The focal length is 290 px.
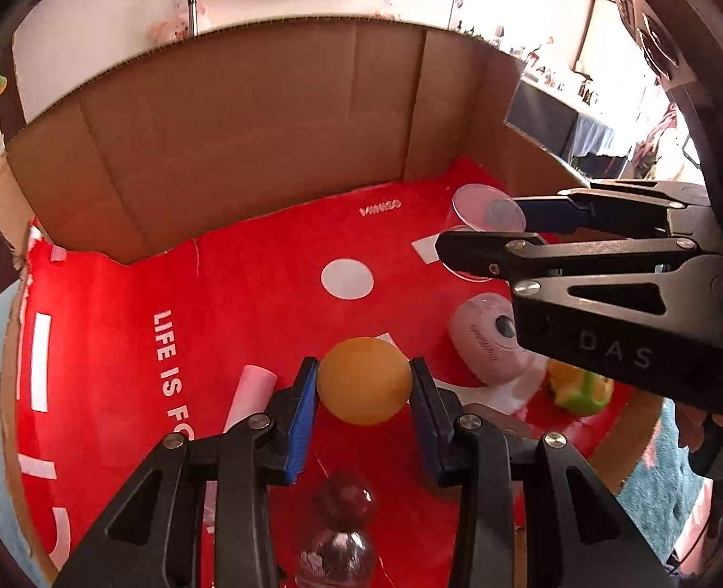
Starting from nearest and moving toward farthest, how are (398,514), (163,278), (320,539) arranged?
(320,539) < (398,514) < (163,278)

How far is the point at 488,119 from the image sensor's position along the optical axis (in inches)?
7.56

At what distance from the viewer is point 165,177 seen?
138mm

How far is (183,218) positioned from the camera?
0.166 meters

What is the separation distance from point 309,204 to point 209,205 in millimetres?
75

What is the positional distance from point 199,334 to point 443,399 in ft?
0.428

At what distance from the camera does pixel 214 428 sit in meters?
0.117

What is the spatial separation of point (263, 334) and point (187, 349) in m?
0.046

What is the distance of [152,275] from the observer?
0.163 m

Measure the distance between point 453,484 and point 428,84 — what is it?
22.5cm

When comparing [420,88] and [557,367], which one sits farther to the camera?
[420,88]

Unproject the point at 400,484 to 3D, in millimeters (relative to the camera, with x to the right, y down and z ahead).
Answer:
(18, 86, 111)

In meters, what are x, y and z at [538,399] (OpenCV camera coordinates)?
(0.102, 0.061, 0.138)

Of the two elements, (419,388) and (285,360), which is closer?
(419,388)

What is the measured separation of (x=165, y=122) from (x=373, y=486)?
0.213 m

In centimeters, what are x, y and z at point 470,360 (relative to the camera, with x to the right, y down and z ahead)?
(5.4, 3.3, 13.6)

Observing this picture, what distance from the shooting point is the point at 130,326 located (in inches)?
5.45

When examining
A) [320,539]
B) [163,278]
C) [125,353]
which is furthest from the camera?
[163,278]

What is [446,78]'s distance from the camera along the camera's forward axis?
0.162 metres

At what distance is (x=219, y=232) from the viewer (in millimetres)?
186

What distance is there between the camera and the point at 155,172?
0.131 meters

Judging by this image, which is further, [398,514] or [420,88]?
[420,88]

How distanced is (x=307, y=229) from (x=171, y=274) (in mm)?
100
